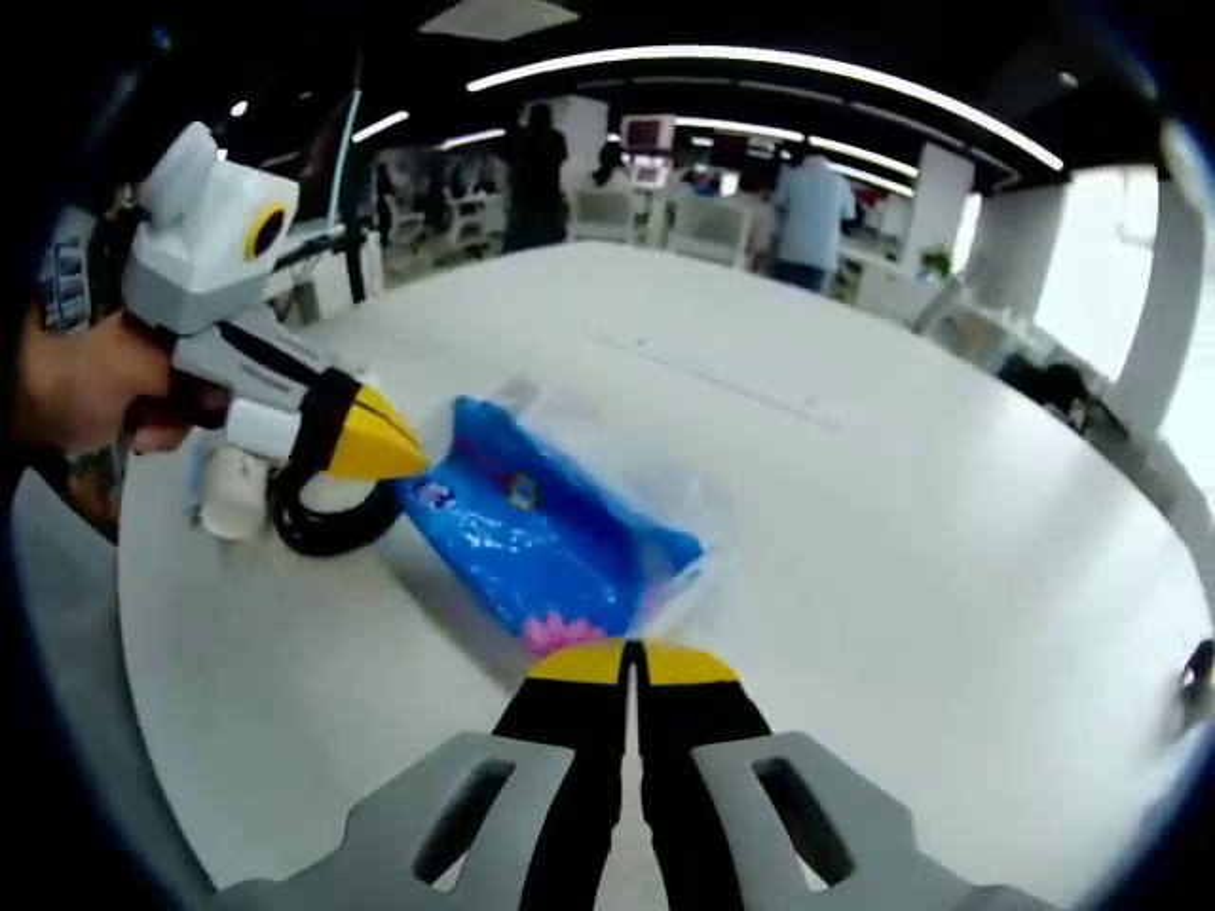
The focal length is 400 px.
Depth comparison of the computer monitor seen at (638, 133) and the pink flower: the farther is the computer monitor.
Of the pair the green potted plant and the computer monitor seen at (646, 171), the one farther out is the computer monitor.
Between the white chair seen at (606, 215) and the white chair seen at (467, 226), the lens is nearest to the white chair seen at (606, 215).
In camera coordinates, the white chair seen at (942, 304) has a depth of 132.6 cm.
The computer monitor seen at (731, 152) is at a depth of 241.7 cm.
